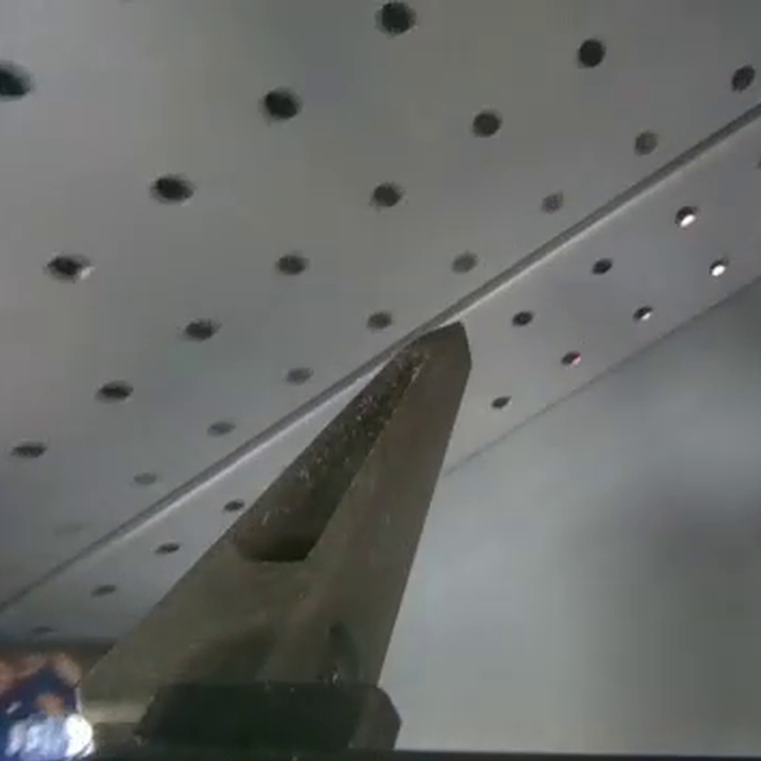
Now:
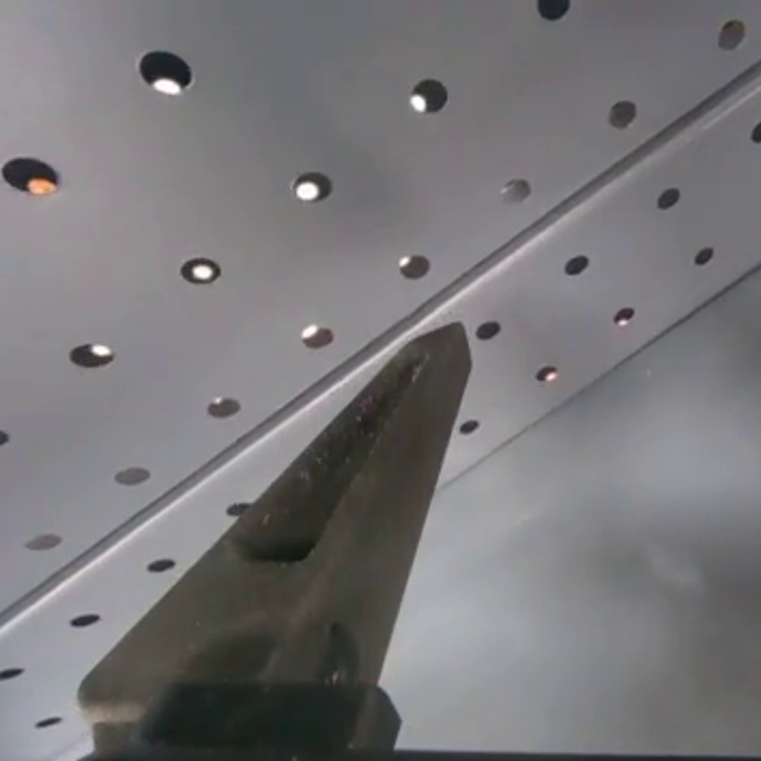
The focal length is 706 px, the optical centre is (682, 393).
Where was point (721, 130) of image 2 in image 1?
[732, 157]
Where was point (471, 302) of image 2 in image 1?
[509, 294]
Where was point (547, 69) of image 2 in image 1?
[584, 104]
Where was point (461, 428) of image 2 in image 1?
[489, 407]
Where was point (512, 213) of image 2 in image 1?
[547, 222]
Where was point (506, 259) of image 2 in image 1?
[541, 259]
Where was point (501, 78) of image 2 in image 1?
[545, 111]
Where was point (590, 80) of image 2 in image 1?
[620, 113]
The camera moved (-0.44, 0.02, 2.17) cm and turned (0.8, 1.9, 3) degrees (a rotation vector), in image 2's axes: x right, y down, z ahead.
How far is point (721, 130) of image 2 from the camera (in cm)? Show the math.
In image 1: (732, 157)
Lens distortion: small
Corrected for the turn = (732, 157) rotated by (-0.8, -1.9, -3) degrees = (696, 167)
Shift in y = 167 − 130 = 37 px
Pixels from centre = 167 − 393 = -226 px
Depth = (focal length × move down − pixels from centre × move ahead) / shift = (706 × 0.02 − (-226) × 2.17) / 37 = (14.12 − (-490.42)) / 37 = 504.54 / 37 = 13.6 cm
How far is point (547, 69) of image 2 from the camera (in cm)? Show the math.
In image 1: (584, 104)
Lens distortion: small
Corrected for the turn = (584, 104) rotated by (-0.8, -1.9, -3) degrees = (546, 120)
Shift in y = 120 − 69 = 51 px
Pixels from centre = 120 − 393 = -273 px
Depth = (focal length × move down − pixels from centre × move ahead) / shift = (706 × 0.02 − (-273) × 2.17) / 51 = (14.12 − (-592.41)) / 51 = 606.53 / 51 = 11.9 cm
